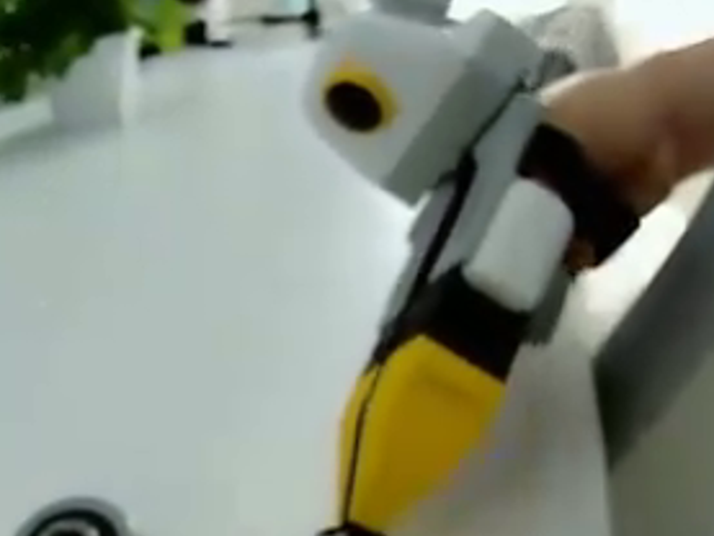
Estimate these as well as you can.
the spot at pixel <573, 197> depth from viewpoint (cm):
15.3
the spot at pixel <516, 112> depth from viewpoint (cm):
16.3
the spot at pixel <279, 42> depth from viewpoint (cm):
177.5
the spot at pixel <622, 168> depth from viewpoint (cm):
19.7
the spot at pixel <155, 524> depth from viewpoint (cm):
15.0
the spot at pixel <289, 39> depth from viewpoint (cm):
185.0
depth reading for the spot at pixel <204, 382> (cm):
21.3
